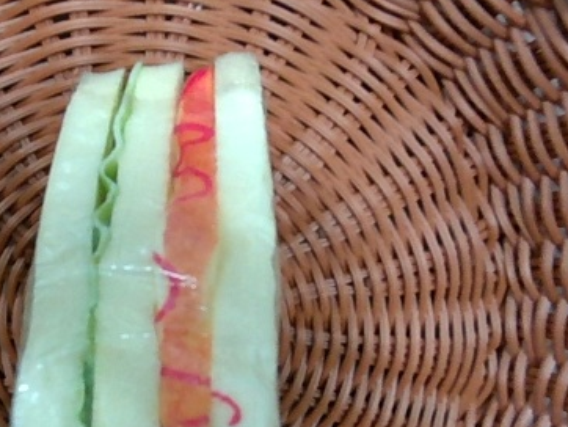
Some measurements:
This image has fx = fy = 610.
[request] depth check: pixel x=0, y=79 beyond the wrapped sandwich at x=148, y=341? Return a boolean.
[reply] True
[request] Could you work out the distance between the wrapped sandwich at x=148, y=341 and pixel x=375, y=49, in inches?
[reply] ~4.6 inches
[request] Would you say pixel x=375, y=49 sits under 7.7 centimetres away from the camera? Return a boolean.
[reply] False
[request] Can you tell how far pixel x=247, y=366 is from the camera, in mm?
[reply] ~103 millimetres
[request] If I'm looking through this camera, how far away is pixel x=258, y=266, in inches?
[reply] ~4.3 inches
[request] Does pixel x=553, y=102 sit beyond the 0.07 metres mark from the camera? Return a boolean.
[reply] True
